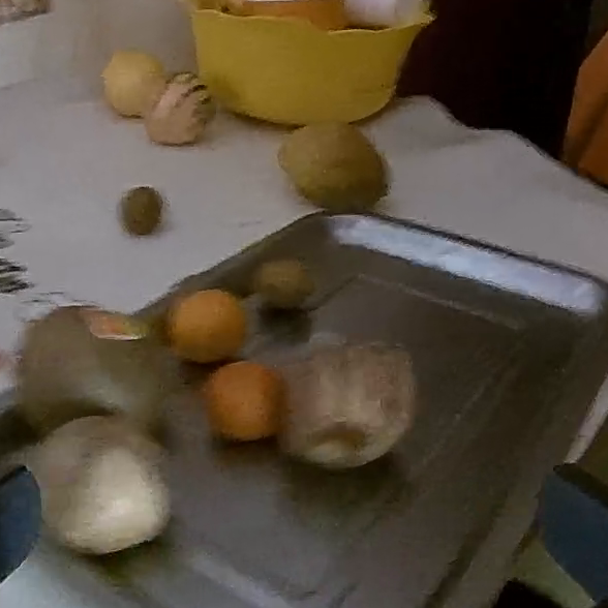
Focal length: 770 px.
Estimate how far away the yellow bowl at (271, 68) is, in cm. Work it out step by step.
Physical size ≈ 16.5 cm
Opposite edges: (195, 39), (400, 69)
Apparent size = √((400 - 195)² + (69 - 39)²) = 207 px
Depth = focal length × physical size / apparent size = 770 × 16.5 / 207 = 61.4 cm
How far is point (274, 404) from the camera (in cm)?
30.8
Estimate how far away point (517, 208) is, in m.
0.536
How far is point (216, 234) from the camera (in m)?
0.466
